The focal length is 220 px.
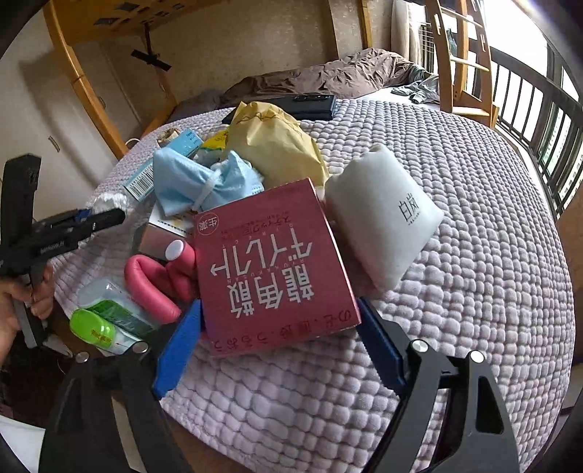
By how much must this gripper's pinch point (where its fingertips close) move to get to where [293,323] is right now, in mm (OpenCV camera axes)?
(5, -4, -36)

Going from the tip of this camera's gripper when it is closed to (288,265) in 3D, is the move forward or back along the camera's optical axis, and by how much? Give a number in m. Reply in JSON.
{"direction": "back", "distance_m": 0.027}

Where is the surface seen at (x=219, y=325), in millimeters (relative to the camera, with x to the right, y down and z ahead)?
(-28, 36, 98)

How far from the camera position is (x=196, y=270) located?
0.364 feet

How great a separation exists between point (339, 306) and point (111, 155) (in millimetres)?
1855

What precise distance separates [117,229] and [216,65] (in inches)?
83.86

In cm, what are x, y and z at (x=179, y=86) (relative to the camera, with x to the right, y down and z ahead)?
(-94.2, -151.6, 156.7)

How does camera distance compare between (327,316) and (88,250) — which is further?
(88,250)

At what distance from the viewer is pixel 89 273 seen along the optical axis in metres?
0.180

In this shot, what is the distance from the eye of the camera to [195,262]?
11.1cm

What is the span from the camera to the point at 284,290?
0.099m

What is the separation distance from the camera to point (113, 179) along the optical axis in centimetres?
29.1

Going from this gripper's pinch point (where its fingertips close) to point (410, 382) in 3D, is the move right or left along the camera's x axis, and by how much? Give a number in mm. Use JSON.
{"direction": "right", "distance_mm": 39}

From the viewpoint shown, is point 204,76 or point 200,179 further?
point 204,76

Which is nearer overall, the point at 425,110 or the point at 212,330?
the point at 212,330

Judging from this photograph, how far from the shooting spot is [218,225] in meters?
0.115

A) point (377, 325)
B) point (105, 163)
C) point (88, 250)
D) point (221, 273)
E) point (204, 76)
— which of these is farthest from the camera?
point (204, 76)

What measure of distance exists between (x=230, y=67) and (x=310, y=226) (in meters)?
2.238

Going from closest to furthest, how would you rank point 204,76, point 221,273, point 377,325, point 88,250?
point 377,325
point 221,273
point 88,250
point 204,76

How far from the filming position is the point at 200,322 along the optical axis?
0.100 m

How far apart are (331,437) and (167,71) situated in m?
2.398

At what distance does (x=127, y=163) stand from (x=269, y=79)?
1.522m

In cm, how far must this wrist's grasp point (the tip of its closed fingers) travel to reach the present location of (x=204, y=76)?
227.4

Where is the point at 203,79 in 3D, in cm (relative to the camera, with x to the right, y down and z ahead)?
(-70.9, -156.0, 158.5)

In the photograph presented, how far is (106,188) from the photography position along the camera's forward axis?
0.921ft

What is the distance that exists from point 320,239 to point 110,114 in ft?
7.394

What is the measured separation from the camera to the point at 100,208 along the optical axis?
17.0 centimetres
